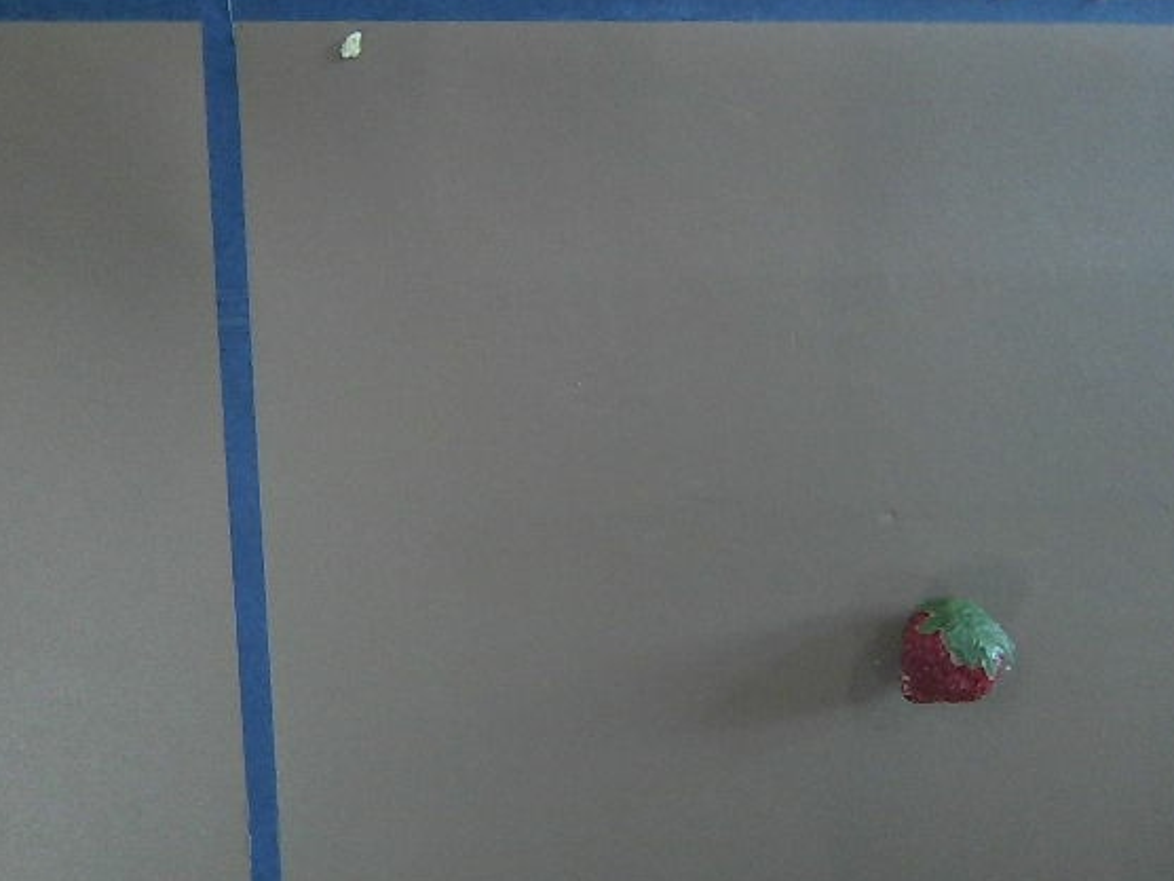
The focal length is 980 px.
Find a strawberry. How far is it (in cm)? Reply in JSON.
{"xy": [955, 647], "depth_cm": 29.8}
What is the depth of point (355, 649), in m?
0.313
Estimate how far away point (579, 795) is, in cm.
32.5
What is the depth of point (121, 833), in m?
0.316
